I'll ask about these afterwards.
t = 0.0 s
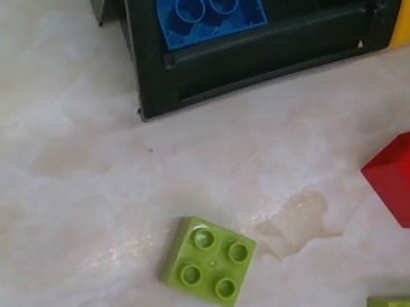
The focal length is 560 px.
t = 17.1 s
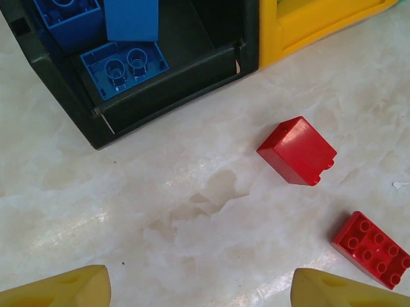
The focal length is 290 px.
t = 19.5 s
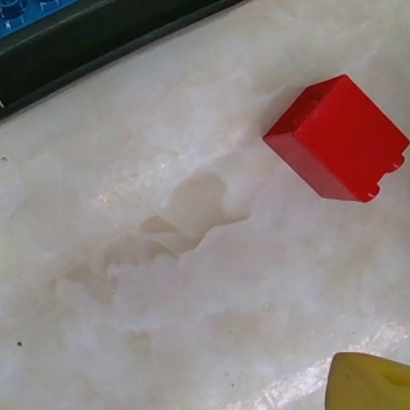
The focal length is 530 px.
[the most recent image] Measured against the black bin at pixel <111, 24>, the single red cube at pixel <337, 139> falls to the right in the image.
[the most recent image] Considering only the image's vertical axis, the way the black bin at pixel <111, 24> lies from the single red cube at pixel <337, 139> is up.
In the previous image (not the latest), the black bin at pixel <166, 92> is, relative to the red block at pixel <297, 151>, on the left.
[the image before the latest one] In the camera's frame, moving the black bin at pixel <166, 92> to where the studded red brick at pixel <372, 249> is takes 15.6 centimeters right, 10.9 centimeters down and 4.8 centimeters forward.
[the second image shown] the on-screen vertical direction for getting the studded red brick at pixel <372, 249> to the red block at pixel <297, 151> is up
